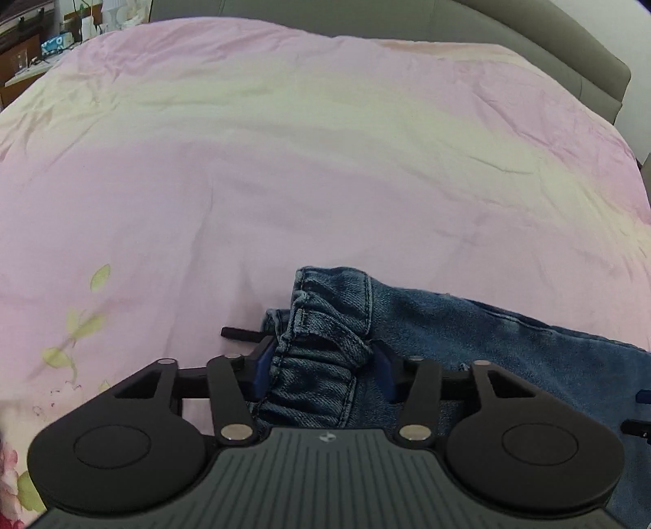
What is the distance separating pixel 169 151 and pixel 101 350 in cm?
21.1

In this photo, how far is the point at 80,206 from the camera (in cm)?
20.0

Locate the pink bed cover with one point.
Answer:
(285, 163)

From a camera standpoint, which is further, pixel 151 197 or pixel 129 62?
pixel 129 62

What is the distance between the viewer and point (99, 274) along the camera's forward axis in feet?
0.570

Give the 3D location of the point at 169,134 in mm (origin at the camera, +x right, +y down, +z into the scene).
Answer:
(-185, -154, 277)

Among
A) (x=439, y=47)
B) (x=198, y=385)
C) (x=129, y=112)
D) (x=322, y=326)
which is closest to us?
(x=198, y=385)

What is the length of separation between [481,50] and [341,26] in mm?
461

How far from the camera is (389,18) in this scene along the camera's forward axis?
2.428 feet

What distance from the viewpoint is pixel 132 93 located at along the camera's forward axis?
318 mm

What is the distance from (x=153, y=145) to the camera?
26.2 cm

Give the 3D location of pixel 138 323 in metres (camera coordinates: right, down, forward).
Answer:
(-0.127, 0.033, 0.165)

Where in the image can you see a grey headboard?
[570,53]

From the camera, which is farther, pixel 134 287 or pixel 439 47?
pixel 439 47

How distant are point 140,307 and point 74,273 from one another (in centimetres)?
7.2

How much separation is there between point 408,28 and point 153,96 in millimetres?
887

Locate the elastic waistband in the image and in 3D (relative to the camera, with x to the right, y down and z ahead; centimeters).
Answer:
[322,350], at (-0.5, 3.5, 13.2)

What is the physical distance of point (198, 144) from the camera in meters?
0.277

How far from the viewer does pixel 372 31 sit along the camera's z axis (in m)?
0.766

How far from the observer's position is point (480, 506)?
0.129ft
